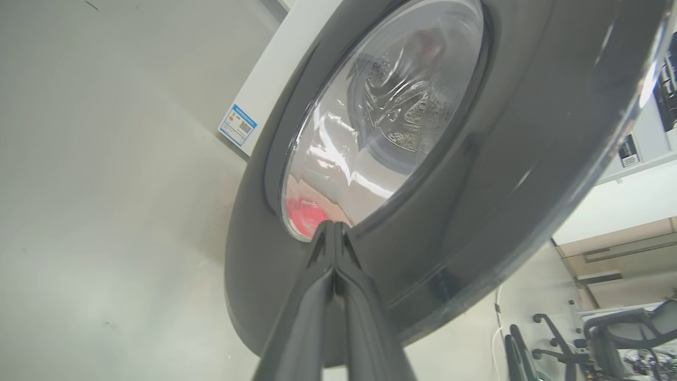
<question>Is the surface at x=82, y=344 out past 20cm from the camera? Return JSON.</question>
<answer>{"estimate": true}</answer>
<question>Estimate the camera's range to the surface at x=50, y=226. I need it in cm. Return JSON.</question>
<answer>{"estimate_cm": 37.9}</answer>
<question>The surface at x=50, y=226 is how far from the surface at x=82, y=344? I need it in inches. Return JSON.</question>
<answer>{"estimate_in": 7.4}</answer>
